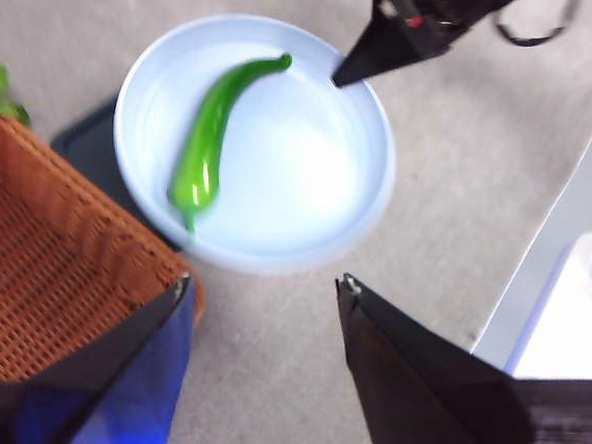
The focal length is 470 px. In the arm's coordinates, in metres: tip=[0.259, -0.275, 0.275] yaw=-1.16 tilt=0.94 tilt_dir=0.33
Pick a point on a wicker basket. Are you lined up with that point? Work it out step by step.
Wicker basket: pixel (39, 262)
Spot straight below the gripper: (229, 423)
Error right in the image ~ -0.156 m
Error up in the image ~ 0.110 m
Image right, in the arm's axes = (cos(yaw), sin(yaw)) = (cos(-1.16), sin(-1.16)) = (0.399, -0.917)
Image up, in the arm's axes = (-sin(yaw), cos(yaw)) = (0.917, 0.399)
Move = error right * image right + error up * image up = -0.156 * (0.399, -0.917) + 0.110 * (0.917, 0.399) = (0.039, 0.187) m
Goal = tip + move = (0.259, -0.275) + (0.039, 0.187) = (0.298, -0.088) m
Distance to move = sqrt(0.039**2 + 0.187**2) = 0.191 m
Lined up (within 0.02 m)? 0.191 >= 0.02, so no
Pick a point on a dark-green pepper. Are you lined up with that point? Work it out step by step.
Dark-green pepper: pixel (194, 187)
Spot straight below the gripper: (229, 423)
Error right in the image ~ -0.033 m
Error up in the image ~ 0.115 m
Image right, in the arm's axes = (cos(yaw), sin(yaw)) = (cos(-1.16), sin(-1.16)) = (0.399, -0.917)
Image up, in the arm's axes = (-sin(yaw), cos(yaw)) = (0.917, 0.399)
Move = error right * image right + error up * image up = -0.033 * (0.399, -0.917) + 0.115 * (0.917, 0.399) = (0.092, 0.076) m
Goal = tip + move = (0.259, -0.275) + (0.092, 0.076) = (0.351, -0.199) m
Distance to move = sqrt(0.092**2 + 0.076**2) = 0.119 m
Lined up (within 0.02 m)? 0.119 >= 0.02, so no
